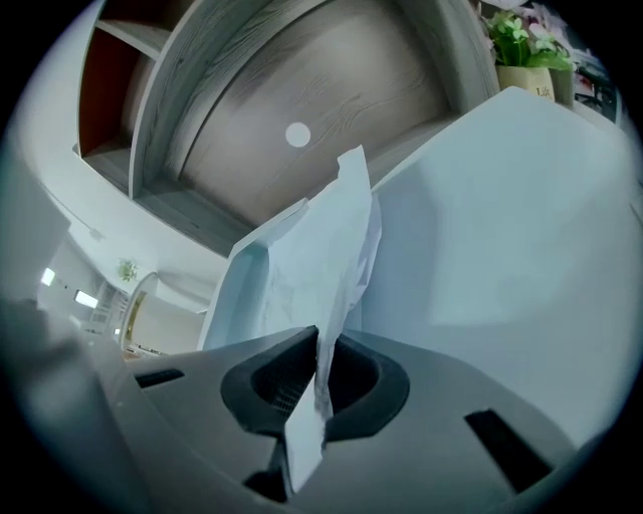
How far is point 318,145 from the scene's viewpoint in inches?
10.63

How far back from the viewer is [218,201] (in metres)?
0.377

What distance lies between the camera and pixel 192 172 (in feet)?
0.962

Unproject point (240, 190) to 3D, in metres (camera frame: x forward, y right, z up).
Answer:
(0.354, -0.208, 0.169)

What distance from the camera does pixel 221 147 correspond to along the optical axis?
257 millimetres

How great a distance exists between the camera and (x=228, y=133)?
9.26 inches

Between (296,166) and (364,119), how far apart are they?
0.168 metres

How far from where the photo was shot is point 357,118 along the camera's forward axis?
22.4cm

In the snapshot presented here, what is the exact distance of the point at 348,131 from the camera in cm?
24.4

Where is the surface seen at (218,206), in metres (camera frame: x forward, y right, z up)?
(0.387, -0.298, 0.142)

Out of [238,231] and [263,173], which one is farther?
[238,231]

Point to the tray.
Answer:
(251,289)

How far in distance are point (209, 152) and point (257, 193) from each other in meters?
0.155

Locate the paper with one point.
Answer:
(324,266)

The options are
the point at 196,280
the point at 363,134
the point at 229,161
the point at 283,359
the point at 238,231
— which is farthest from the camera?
the point at 196,280

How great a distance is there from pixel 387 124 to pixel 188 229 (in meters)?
0.498

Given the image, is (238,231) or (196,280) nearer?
(238,231)

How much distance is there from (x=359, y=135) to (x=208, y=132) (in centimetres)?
31.5

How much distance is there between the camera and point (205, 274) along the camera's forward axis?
0.793 meters
